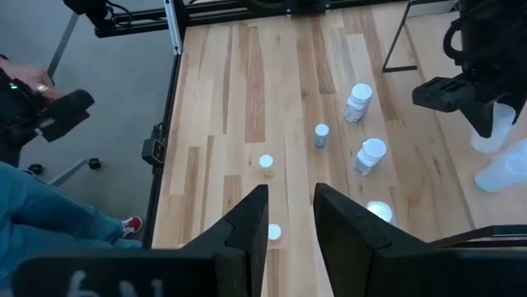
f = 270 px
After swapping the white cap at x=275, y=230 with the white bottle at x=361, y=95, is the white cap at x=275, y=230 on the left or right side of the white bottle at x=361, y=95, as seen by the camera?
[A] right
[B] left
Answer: [A] right
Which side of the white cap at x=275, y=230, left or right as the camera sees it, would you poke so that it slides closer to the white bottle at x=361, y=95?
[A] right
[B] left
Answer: [B] left
